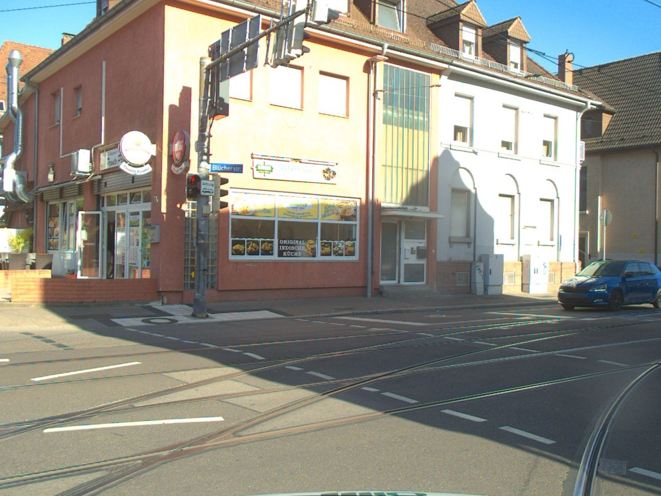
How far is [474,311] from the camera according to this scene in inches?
719

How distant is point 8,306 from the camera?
15294 millimetres

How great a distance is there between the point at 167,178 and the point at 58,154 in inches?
367

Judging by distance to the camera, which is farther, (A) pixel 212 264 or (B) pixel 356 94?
(B) pixel 356 94

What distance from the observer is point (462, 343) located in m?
11.3

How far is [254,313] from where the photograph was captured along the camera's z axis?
16.5 m

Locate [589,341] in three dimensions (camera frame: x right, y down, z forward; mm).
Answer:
(4505, 1545, 11550)

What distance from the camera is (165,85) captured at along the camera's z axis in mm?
16772

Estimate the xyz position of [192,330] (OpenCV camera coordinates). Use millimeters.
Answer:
(-2738, 1562, 13296)

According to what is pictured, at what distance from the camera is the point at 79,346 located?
10729 millimetres

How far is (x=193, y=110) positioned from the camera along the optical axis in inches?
675

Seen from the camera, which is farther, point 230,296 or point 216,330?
point 230,296

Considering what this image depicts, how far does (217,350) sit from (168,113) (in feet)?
28.0

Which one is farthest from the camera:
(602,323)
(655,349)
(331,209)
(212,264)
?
(331,209)

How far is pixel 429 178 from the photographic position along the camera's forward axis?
22.4m

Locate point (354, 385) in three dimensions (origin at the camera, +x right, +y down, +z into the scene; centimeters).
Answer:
(27, 149, 754)

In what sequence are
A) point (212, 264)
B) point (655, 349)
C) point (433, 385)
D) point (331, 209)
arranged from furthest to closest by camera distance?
point (331, 209) > point (212, 264) > point (655, 349) > point (433, 385)

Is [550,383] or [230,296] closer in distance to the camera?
[550,383]

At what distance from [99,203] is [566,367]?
16.4 metres

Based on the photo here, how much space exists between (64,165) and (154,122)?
7868mm

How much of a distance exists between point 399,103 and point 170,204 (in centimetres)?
867

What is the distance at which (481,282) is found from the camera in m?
23.7

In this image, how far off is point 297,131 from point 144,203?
4694 millimetres
